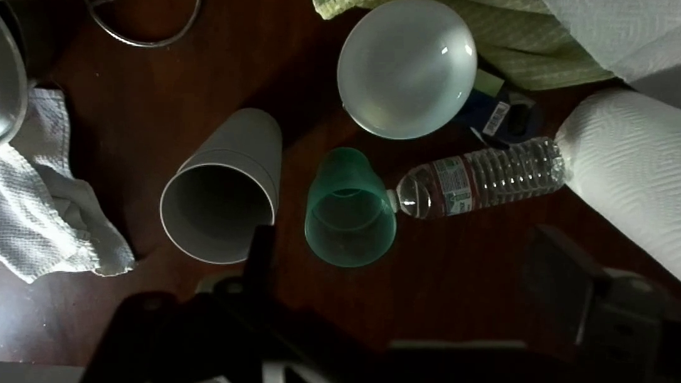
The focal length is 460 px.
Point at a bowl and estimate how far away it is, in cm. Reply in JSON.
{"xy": [407, 57], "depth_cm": 47.0}
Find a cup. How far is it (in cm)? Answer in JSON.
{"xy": [223, 188], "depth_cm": 47.0}
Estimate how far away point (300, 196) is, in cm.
57.3
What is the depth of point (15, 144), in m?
0.523
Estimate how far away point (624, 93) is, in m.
0.487
